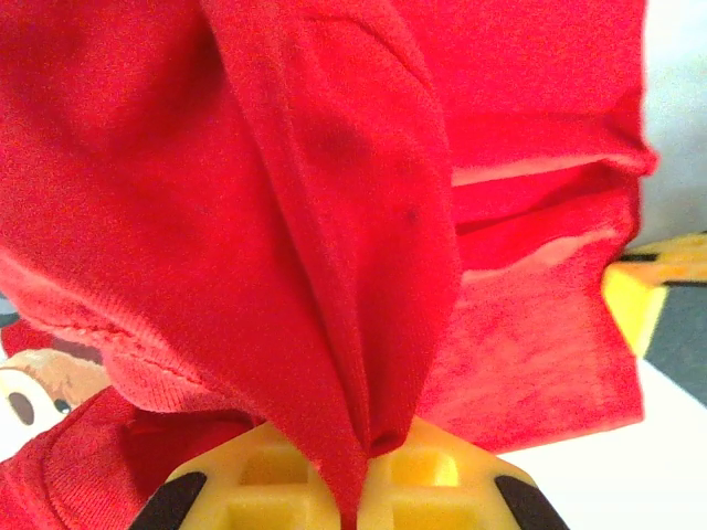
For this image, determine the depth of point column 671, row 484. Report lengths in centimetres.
25.6 centimetres

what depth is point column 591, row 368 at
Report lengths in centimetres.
20.7 centimetres

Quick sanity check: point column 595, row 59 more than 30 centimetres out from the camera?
no

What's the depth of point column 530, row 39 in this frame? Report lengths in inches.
6.7 inches

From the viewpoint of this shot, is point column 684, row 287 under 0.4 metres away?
yes

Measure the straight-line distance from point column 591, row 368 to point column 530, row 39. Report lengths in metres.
0.150 metres

